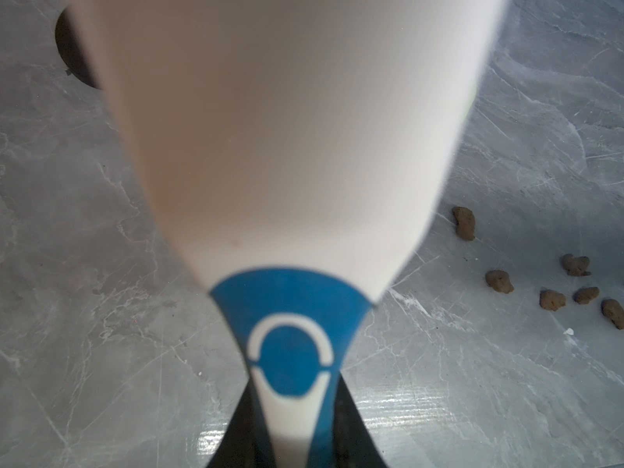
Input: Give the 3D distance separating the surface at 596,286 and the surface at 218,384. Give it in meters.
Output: 0.43 meters
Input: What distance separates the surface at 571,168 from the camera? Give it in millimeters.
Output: 360 millimeters
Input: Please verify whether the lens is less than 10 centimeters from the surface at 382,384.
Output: no
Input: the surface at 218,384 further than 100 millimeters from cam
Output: yes
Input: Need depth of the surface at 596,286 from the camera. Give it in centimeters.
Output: 33 centimeters
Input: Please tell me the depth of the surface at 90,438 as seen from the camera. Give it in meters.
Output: 0.20 meters
